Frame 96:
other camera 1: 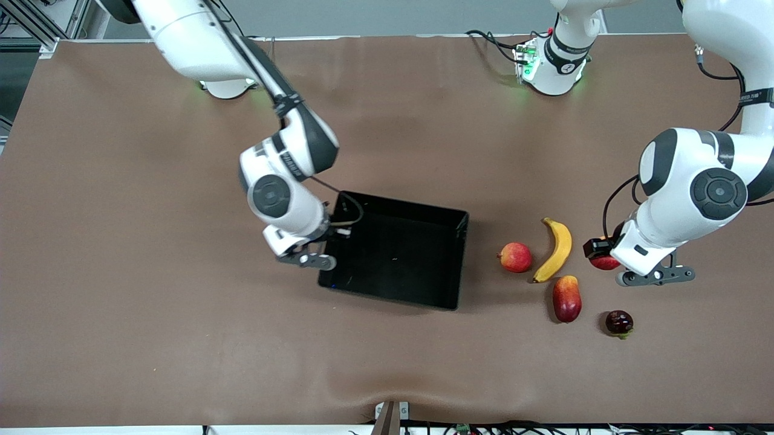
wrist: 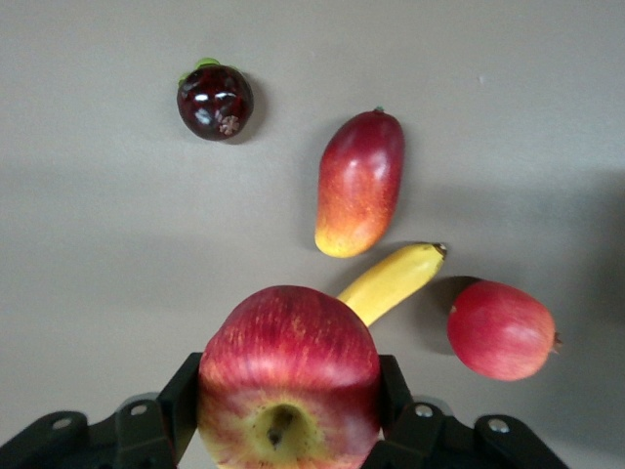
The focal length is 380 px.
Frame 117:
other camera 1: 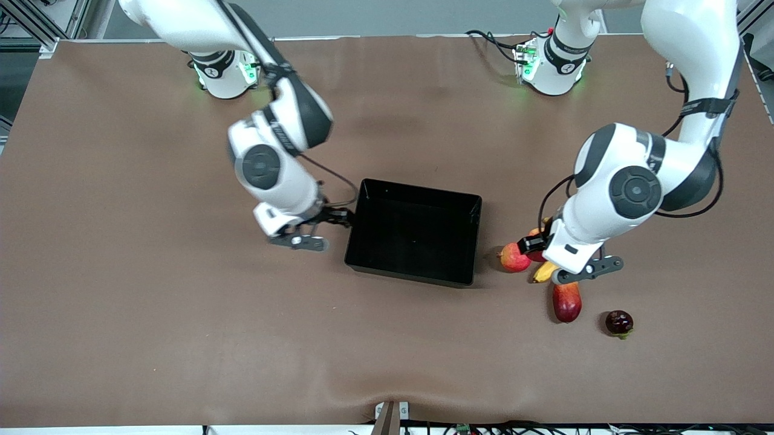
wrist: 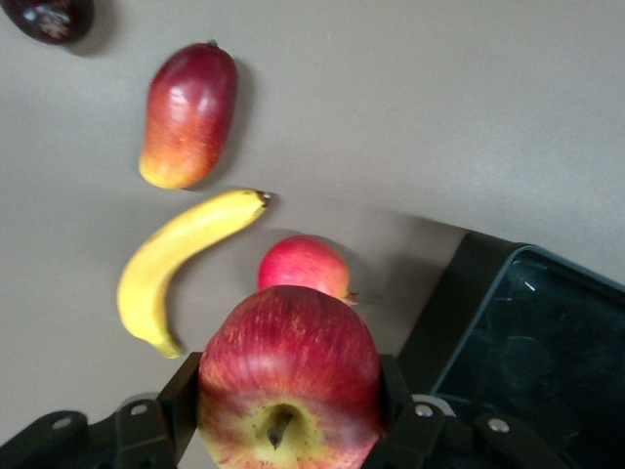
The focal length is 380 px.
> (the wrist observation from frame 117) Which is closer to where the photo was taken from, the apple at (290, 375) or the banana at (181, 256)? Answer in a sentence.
Depth-wise, of the apple at (290, 375) and the banana at (181, 256), the nearer is the apple.
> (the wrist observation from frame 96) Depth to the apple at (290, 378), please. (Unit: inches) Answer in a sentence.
The scene depth at the apple at (290, 378) is 4.8 inches.
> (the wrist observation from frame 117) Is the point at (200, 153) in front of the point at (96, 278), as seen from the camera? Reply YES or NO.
YES.
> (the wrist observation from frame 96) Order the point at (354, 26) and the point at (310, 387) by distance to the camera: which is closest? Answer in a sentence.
From the camera's viewpoint, the closer of the point at (354, 26) and the point at (310, 387) is the point at (310, 387).
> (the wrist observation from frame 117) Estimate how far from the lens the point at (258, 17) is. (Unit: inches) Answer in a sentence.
From the lens, the point at (258, 17) is about 12.5 inches away.
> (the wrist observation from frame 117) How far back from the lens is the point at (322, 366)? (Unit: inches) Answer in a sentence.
The point at (322, 366) appears at a camera distance of 4.7 inches.
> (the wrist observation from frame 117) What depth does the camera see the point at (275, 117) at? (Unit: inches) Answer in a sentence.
The point at (275, 117) appears at a camera distance of 13.2 inches.
